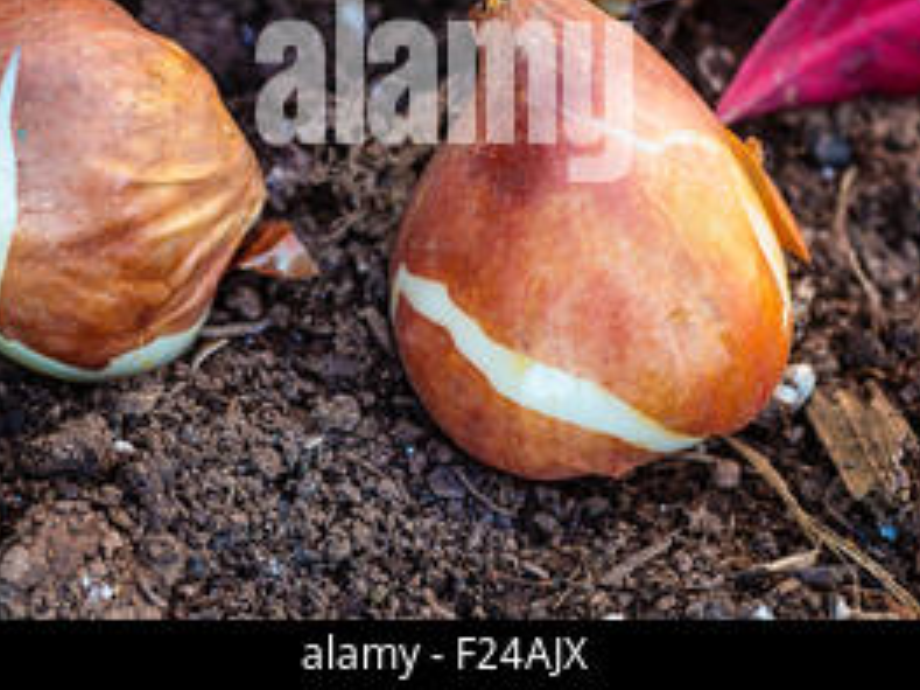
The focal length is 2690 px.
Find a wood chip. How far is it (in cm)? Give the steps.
Pixel: (862, 439)
Endpoints: (830, 394), (900, 499)
Apparent span = sqrt((900 - 830)**2 + (499 - 394)**2) = 126 px
True span ~ 1.1 cm
Distance from the camera = focal length * true span / apparent span = 2690 * 1.1 / 126 = 23.5 cm
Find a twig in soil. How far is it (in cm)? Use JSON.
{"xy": [816, 527], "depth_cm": 23.8}
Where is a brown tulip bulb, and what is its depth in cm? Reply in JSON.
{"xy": [40, 173], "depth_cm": 22.9}
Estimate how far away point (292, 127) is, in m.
0.258
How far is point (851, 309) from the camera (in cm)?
25.6
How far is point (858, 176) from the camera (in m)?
0.267
